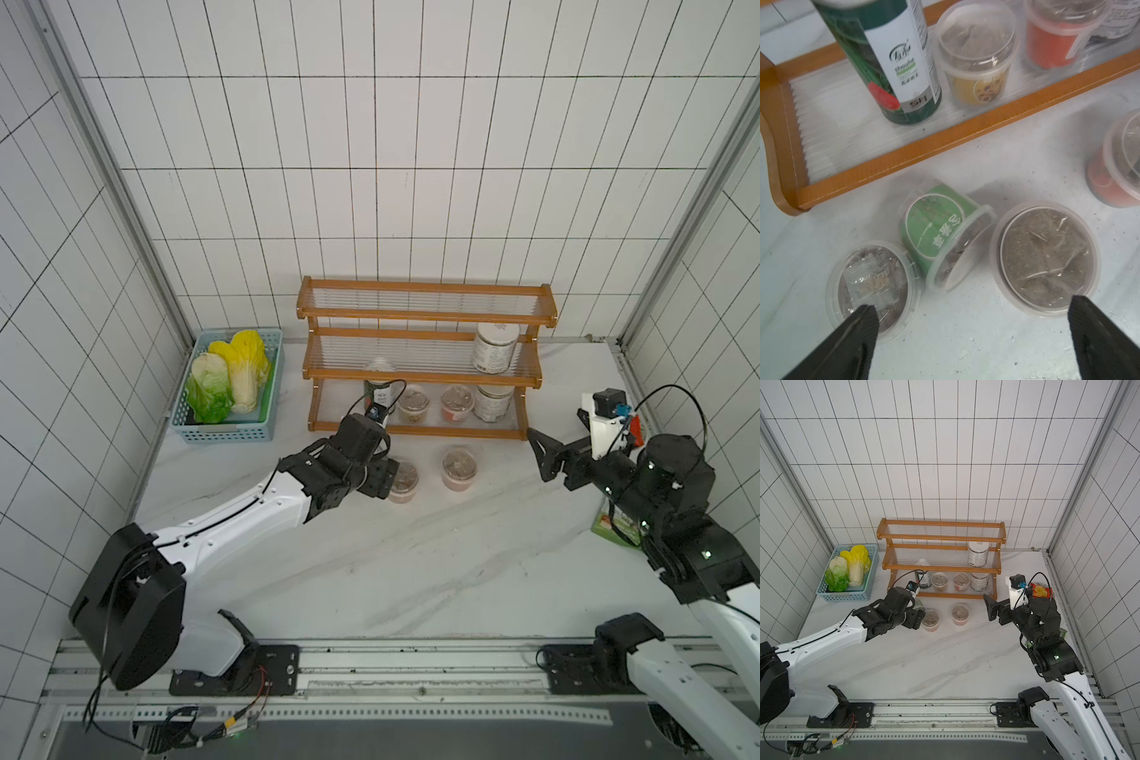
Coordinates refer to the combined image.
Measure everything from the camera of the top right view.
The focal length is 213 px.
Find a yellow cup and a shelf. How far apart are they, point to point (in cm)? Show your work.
Yellow cup: at (975, 59), depth ~ 17.9 cm
Shelf: at (942, 144), depth ~ 22.4 cm
Difference in the image plane ~ 6.7 cm
Depth difference = 22.4 - 17.9 = 4.5 cm
Total distance = sqrt(difference in the image plane**2 + depth difference**2) = sqrt(6.7**2 + 4.5**2) = 8.1 cm
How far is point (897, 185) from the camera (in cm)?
23.5
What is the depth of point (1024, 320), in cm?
19.5
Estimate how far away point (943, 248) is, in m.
0.153
